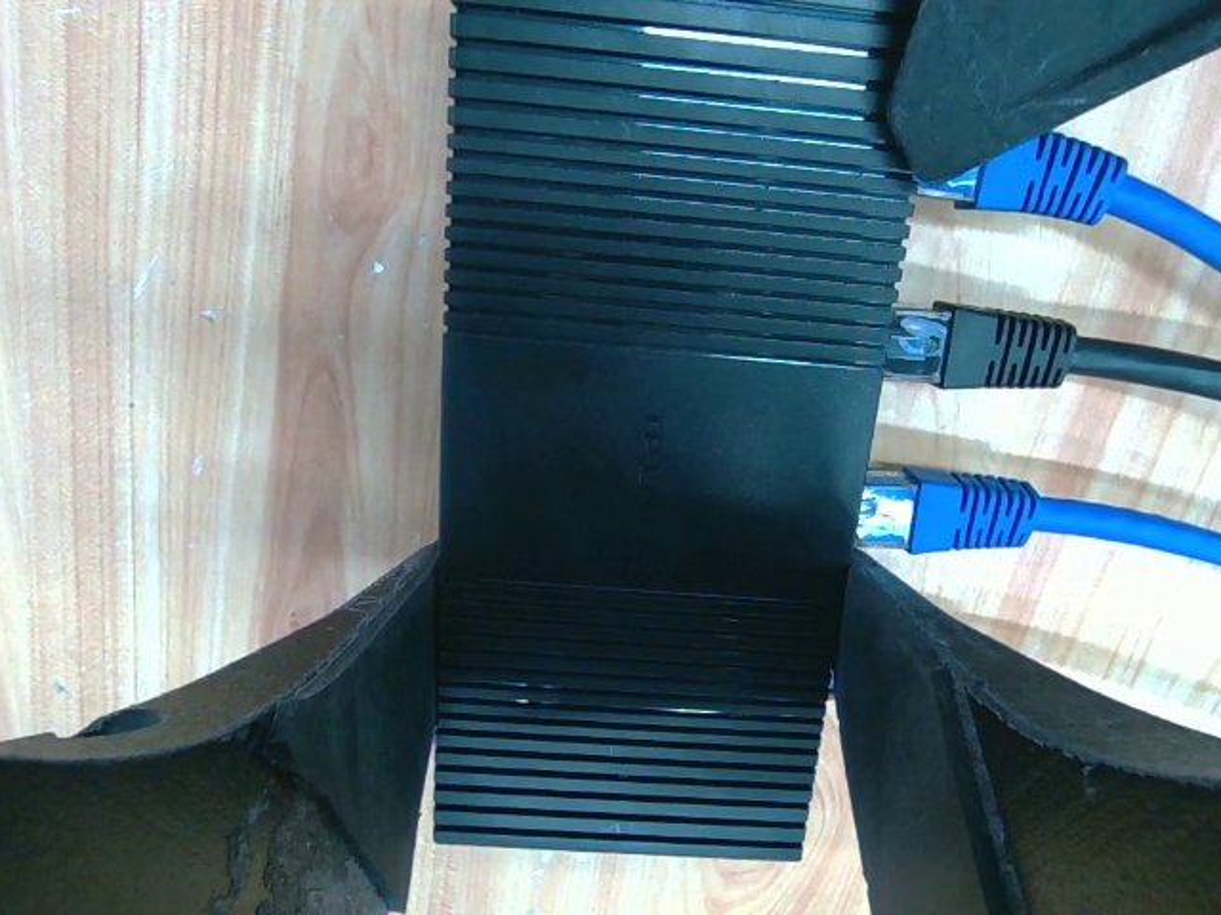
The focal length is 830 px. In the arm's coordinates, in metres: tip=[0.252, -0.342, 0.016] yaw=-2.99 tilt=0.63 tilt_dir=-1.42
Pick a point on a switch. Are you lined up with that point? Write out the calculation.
Switch: pixel (657, 439)
Spot straight below the gripper: (642, 561)
Offset right in the image ~ 0.002 m
Offset up in the image ~ 0.027 m
Image right, in the arm's axes = (cos(yaw), sin(yaw)) = (cos(-2.99), sin(-2.99)) = (-0.989, -0.151)
Image up, in the arm's axes = (-sin(yaw), cos(yaw)) = (0.151, -0.989)
Move = offset right * image right + offset up * image up = 0.002 * (-0.989, -0.151) + 0.027 * (0.151, -0.989) = (0.002, -0.027) m
Goal = tip + move = (0.252, -0.342) + (0.002, -0.027) = (0.254, -0.369) m
Distance to move = sqrt(0.002**2 + (-0.027)**2) = 0.027 m
Lined up (within 0.02 m)? 0.027 >= 0.02, so no
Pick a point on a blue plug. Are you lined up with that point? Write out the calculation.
Blue plug: pixel (1019, 182)
Spot straight below the gripper: (642, 561)
Offset right in the image ~ 0.056 m
Offset up in the image ~ 0.065 m
Image right, in the arm's axes = (cos(yaw), sin(yaw)) = (cos(-2.99), sin(-2.99)) = (-0.989, -0.151)
Image up, in the arm's axes = (-sin(yaw), cos(yaw)) = (0.151, -0.989)
Move = offset right * image right + offset up * image up = 0.056 * (-0.989, -0.151) + 0.065 * (0.151, -0.989) = (-0.046, -0.073) m
Goal = tip + move = (0.252, -0.342) + (-0.046, -0.073) = (0.206, -0.415) m
Distance to move = sqrt((-0.046)**2 + (-0.073)**2) = 0.086 m
Lined up (within 0.02 m)? 0.086 >= 0.02, so no
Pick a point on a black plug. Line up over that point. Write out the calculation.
Black plug: pixel (981, 349)
Spot straight below the gripper: (642, 561)
Offset right in the image ~ 0.054 m
Offset up in the image ~ 0.040 m
Image right, in the arm's axes = (cos(yaw), sin(yaw)) = (cos(-2.99), sin(-2.99)) = (-0.989, -0.151)
Image up, in the arm's axes = (-sin(yaw), cos(yaw)) = (0.151, -0.989)
Move = offset right * image right + offset up * image up = 0.054 * (-0.989, -0.151) + 0.040 * (0.151, -0.989) = (-0.047, -0.048) m
Goal = tip + move = (0.252, -0.342) + (-0.047, -0.048) = (0.205, -0.390) m
Distance to move = sqrt((-0.047)**2 + (-0.048)**2) = 0.067 m
Lined up before moving (within 0.02 m)? 0.067 >= 0.02, so no
